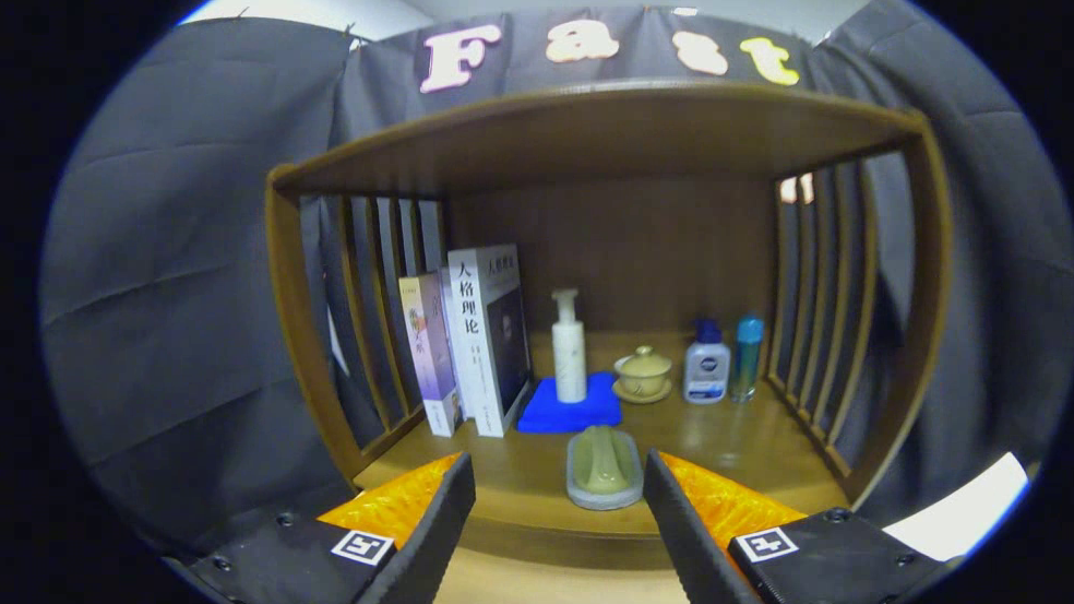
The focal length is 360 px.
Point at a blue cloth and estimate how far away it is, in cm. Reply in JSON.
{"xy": [548, 416], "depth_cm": 44.9}
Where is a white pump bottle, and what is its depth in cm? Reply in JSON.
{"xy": [568, 332], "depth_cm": 49.6}
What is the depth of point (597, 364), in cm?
59.1
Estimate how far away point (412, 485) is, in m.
0.106
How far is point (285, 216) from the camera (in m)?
0.257
